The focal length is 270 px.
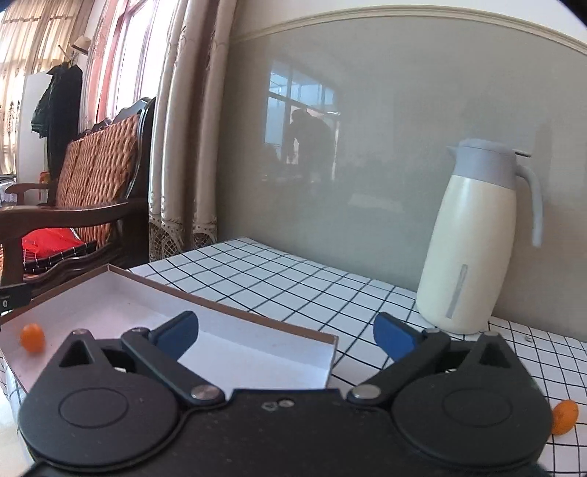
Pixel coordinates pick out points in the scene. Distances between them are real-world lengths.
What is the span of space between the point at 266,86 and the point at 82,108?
175.7 cm

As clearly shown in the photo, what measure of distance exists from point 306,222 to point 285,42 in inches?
17.51

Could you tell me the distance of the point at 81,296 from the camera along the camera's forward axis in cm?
29.2

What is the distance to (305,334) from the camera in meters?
0.258

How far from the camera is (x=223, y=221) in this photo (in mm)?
732

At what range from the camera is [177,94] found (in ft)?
1.801

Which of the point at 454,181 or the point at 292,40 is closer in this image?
the point at 454,181

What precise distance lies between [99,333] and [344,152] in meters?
0.509

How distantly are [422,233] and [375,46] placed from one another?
381 millimetres

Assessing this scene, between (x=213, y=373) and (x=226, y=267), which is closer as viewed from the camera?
(x=213, y=373)

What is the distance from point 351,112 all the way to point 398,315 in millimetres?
383

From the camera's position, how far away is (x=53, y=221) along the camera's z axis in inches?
19.09

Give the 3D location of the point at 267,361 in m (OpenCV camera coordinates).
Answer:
(-0.020, 0.116, 0.268)

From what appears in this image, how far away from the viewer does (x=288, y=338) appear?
264 mm

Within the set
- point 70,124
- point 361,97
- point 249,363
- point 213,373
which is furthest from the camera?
point 70,124

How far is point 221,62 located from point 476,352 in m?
0.727

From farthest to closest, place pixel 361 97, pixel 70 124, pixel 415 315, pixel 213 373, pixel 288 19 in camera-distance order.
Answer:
pixel 70 124 → pixel 288 19 → pixel 361 97 → pixel 415 315 → pixel 213 373

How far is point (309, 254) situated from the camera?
595mm

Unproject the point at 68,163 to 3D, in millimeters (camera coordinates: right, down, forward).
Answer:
(-1511, -598, 1371)

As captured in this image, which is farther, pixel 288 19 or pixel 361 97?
pixel 288 19

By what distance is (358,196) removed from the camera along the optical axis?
0.506 m

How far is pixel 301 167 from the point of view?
0.567 meters

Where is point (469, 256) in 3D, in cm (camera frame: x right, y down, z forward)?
(23.9, 0.8, 30.0)
